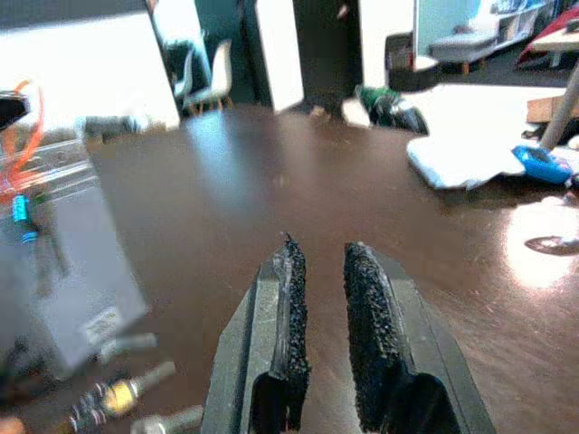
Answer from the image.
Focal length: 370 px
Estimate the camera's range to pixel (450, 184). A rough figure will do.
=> It's 40 cm away.
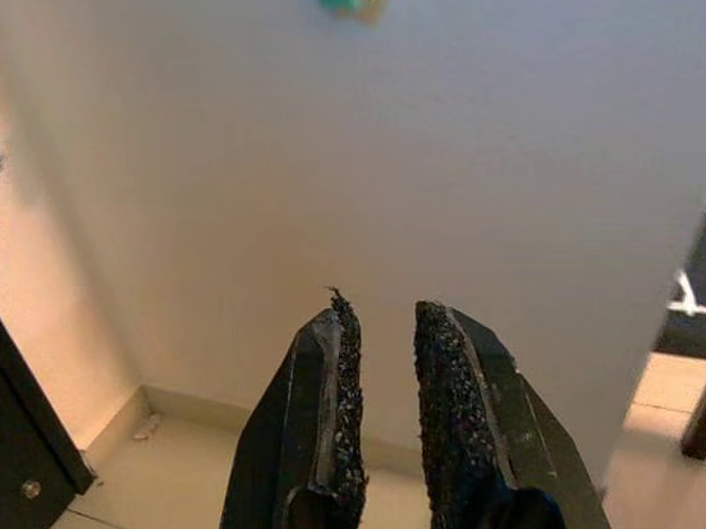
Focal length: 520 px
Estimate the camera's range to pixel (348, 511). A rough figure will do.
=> It's 7 cm away.
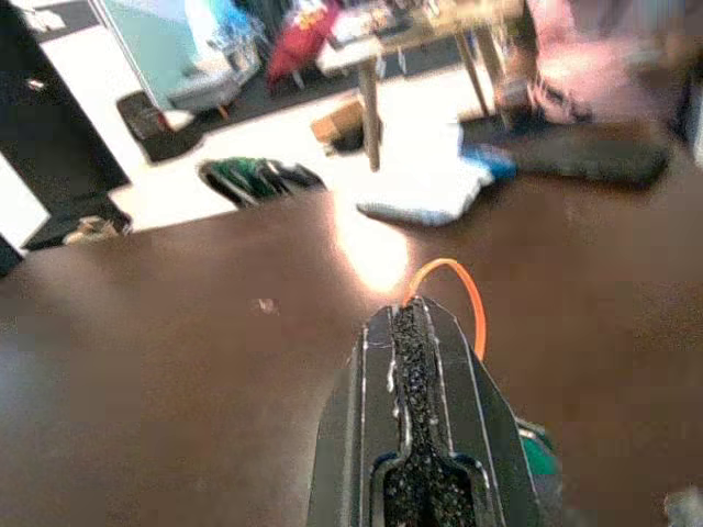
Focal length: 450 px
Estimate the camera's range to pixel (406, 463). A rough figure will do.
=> It's 6 cm away.
